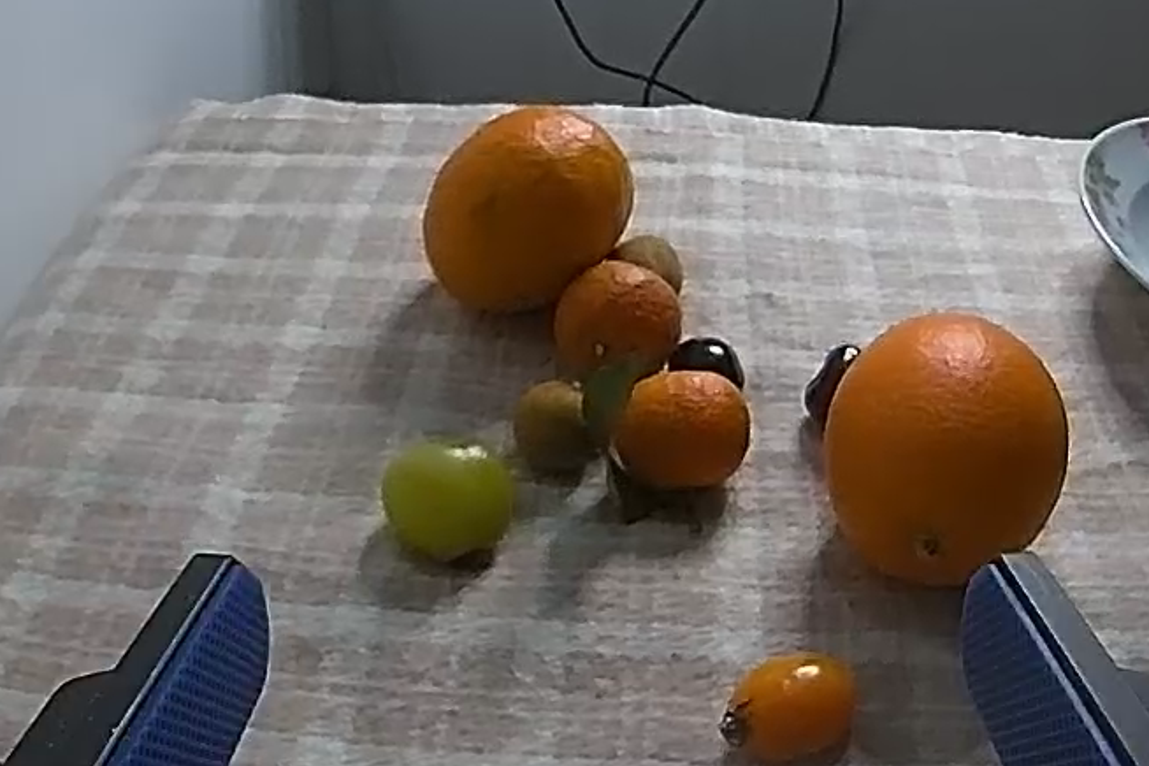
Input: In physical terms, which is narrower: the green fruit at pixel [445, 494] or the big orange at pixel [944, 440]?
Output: The green fruit
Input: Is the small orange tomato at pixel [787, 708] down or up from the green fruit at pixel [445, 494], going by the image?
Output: Down
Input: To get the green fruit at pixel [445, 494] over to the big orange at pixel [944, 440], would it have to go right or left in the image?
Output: Right
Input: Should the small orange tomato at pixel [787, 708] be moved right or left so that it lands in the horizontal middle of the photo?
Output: Left
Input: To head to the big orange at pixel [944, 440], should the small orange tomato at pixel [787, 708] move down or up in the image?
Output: Up
